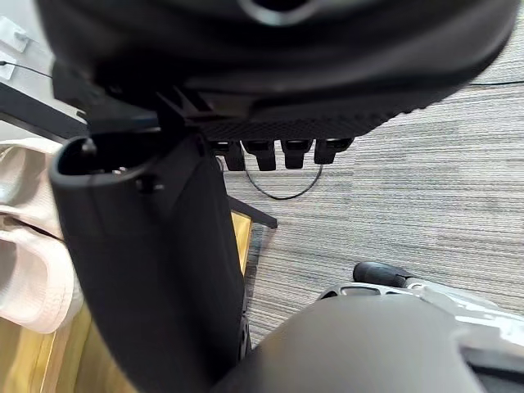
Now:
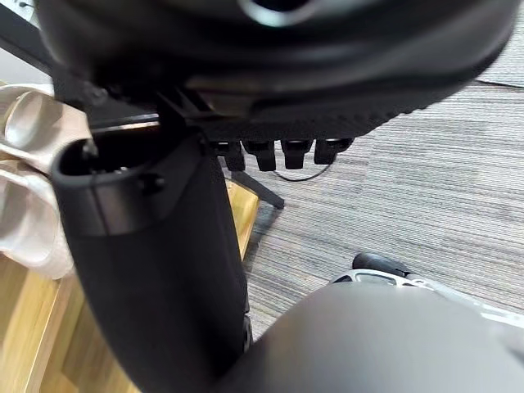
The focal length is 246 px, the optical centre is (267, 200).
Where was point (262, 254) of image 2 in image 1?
[261, 276]
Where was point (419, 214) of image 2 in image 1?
[410, 217]
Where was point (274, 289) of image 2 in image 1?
[278, 311]
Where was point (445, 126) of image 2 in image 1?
[420, 129]
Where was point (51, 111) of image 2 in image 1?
[36, 163]
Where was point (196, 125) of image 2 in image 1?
on the gripper
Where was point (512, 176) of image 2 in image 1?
[492, 168]
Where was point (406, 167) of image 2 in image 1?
[390, 173]
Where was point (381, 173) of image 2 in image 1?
[366, 182]
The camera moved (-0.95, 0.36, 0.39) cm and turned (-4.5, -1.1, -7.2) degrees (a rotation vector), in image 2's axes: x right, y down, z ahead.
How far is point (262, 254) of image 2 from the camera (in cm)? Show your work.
In image 1: (261, 276)
Lens distortion: small
With the camera's turn undone = (261, 276) rotated by (4.5, 1.1, 7.2) degrees = (258, 254)
Parallax in x = 258 − 262 = -4 px, too small to triangulate
Estimated depth ≈ 66.0 cm
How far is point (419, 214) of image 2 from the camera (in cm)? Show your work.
In image 1: (410, 217)
Lens distortion: small
With the camera's turn undone = (410, 217) rotated by (4.5, 1.1, 7.2) degrees = (414, 216)
Parallax in x = 414 − 419 = -5 px, too small to triangulate
Estimated depth ≈ 53.6 cm
